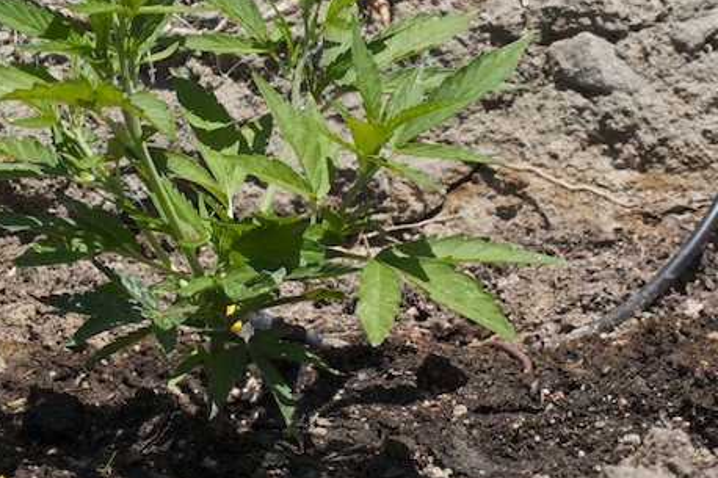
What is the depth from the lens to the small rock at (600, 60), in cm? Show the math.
Edge pixels: (551, 75), (638, 75)
Physical span across the view ≈ 23.7 cm
Span in the image = 638 - 551 = 87 px
Focal length ≈ 1360 px
Depth = focal length × physical span / span in the image = 1360 × 23.7 / 87 = 370.5 cm
